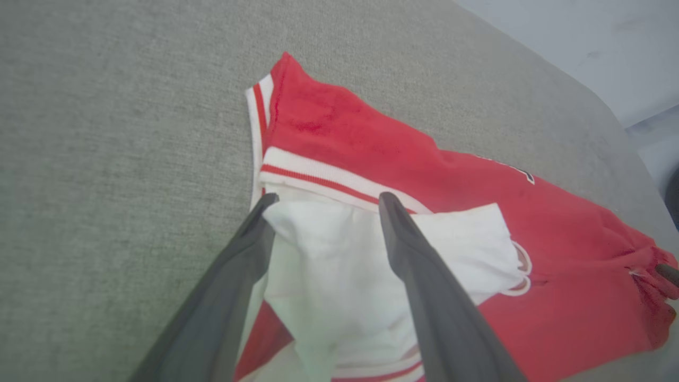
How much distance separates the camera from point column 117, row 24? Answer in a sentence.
Relative to the camera, point column 117, row 24 sits at a depth of 0.13 meters.
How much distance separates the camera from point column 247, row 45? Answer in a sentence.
Relative to the camera, point column 247, row 45 sits at a depth of 0.16 meters.
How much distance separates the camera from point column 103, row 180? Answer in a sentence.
Relative to the camera, point column 103, row 180 sits at a depth of 0.11 meters.
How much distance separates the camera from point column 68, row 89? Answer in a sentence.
Relative to the camera, point column 68, row 89 sits at a depth of 0.11 meters.
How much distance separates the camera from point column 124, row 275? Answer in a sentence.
Relative to the camera, point column 124, row 275 sits at a depth of 0.10 meters.
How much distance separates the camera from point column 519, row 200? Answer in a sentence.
Relative to the camera, point column 519, row 200 sits at a depth of 0.20 meters.
